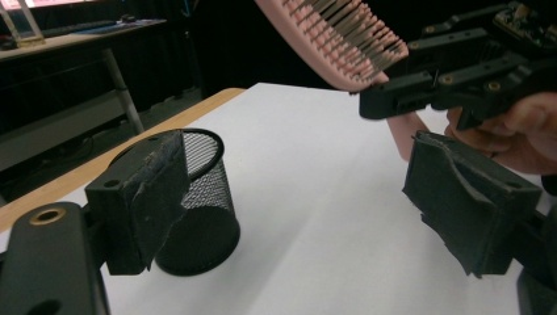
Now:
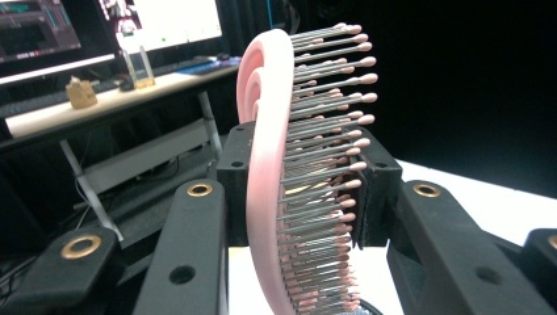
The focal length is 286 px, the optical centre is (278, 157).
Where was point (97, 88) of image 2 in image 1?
out of view
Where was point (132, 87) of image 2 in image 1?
[14, 46]
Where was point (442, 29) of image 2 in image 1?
out of view
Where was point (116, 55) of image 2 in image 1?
out of view
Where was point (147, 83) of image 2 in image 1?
[35, 42]
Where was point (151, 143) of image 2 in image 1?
[54, 117]
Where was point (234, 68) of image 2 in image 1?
[141, 27]
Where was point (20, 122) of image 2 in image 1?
out of view
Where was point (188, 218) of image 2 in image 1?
on the gripper
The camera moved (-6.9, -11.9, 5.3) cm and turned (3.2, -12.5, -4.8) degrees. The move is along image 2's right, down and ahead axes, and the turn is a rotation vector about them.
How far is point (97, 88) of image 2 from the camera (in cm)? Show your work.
Same point in image 1: out of view, so can't triangulate
Depth: about 120.2 cm
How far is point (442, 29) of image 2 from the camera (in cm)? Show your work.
Same point in image 1: out of view, so can't triangulate
Depth: about 77.4 cm
